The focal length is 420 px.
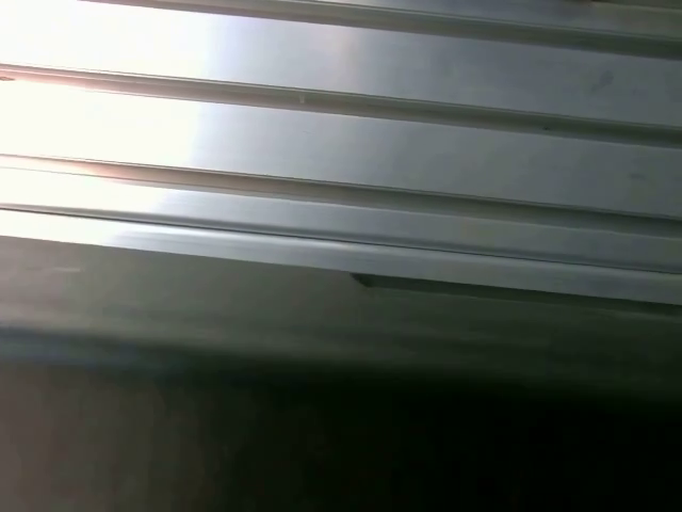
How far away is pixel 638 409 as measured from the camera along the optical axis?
0.162 metres

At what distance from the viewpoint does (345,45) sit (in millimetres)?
191

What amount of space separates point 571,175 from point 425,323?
101 mm

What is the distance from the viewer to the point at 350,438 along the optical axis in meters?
0.166

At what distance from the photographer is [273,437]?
0.543ft

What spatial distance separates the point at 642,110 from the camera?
0.189m

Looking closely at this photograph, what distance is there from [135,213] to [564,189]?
0.201 metres

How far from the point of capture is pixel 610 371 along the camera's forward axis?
6.49 inches

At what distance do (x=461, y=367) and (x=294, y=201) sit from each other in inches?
4.13

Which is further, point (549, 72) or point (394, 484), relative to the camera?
point (549, 72)

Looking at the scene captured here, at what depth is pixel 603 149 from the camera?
19.0cm

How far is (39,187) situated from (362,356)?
0.173 metres

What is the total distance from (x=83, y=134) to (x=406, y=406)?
0.191 m

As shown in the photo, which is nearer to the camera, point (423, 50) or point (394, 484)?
point (394, 484)

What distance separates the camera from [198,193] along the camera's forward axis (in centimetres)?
20.0

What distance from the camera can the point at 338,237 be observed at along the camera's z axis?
20.0 cm

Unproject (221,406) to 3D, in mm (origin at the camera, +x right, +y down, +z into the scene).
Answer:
(-47, 57, 163)

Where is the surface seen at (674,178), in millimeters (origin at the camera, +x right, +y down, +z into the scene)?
(152, -38, 190)

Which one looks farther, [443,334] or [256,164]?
[256,164]

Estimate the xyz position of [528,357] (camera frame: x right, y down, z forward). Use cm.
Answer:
(7.4, 3.8, 16.7)

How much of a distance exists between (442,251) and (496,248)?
0.025 m
